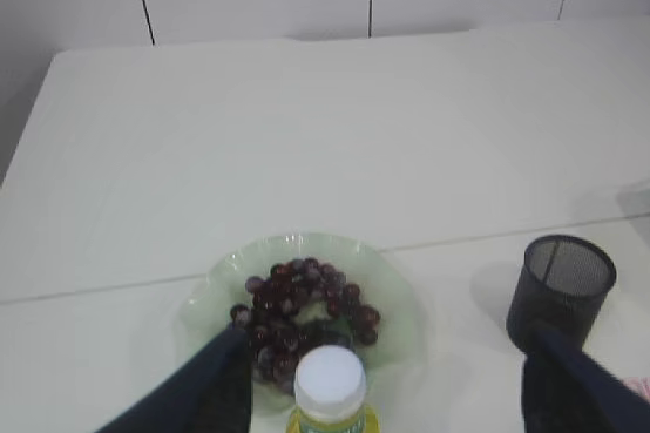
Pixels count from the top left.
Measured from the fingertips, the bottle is 0.232 m away.
